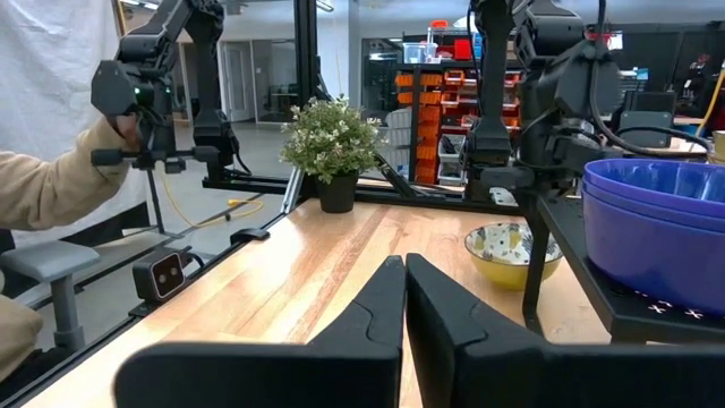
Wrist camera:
Which object, the spot at pixel column 521, row 115 or the spot at pixel column 122, row 204, has more distance to the camera? -> The spot at pixel column 122, row 204.
Which object, the spot at pixel column 432, row 142 or the spot at pixel column 355, row 220, has more distance to the camera? -> The spot at pixel column 432, row 142.
Which object, the spot at pixel column 672, row 119 or the spot at pixel column 254, row 60, has more distance to the camera? -> The spot at pixel column 254, row 60.
How far back from the lens is the spot at pixel column 434, row 87? -> 3.18 meters.
For the log: distance between the spot at pixel column 355, row 220 and the spot at pixel column 434, row 87? -> 2.77 meters.
